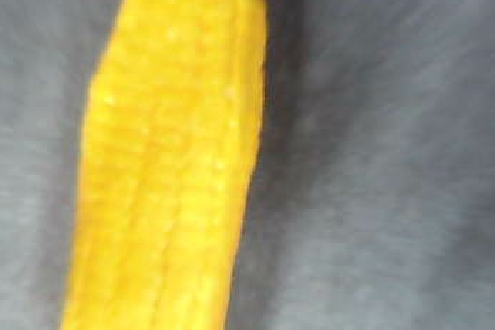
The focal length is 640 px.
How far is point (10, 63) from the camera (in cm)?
17.8
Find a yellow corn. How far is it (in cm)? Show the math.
Position in the image: (175, 90)
Edges: (78, 203), (240, 225)
Apparent span = sqrt((240 - 78)^2 + (225 - 203)^2) = 163 px
True span: about 3.9 cm
Depth = focal length * true span / apparent span = 640 * 3.9 / 163 = 15.3 cm
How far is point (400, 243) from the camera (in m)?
0.171
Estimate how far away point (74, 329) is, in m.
0.154
